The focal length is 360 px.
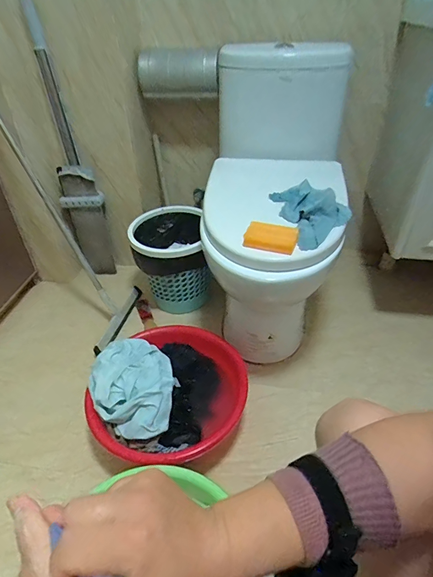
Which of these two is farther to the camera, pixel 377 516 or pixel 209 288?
pixel 209 288

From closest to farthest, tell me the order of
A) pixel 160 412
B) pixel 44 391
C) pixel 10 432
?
pixel 160 412, pixel 10 432, pixel 44 391

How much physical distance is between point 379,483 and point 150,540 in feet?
0.584

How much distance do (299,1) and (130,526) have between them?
116.2cm

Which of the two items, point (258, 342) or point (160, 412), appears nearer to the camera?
point (160, 412)

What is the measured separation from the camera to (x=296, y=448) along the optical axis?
2.786ft

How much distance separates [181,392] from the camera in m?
0.851

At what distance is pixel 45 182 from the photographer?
111.3 cm

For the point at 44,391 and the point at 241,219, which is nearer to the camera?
the point at 44,391

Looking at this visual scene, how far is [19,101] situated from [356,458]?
1165 mm

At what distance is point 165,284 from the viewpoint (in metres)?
1.110

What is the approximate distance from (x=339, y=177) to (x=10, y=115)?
35.10 inches

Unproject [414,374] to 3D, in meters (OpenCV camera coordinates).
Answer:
(0.537, 0.233, 0.985)

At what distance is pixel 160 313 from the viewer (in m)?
1.187

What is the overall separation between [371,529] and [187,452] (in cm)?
48.9

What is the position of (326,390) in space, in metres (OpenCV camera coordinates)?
(0.287, 0.266, 0.947)

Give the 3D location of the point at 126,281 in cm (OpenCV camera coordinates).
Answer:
(-33.3, -2.6, 134.0)

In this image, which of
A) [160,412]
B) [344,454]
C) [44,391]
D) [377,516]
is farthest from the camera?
[44,391]

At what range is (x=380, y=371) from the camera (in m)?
0.992

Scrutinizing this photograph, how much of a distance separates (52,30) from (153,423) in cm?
99.8

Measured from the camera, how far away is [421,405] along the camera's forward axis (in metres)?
0.936

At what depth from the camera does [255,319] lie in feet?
3.060

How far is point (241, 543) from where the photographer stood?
26.7 centimetres
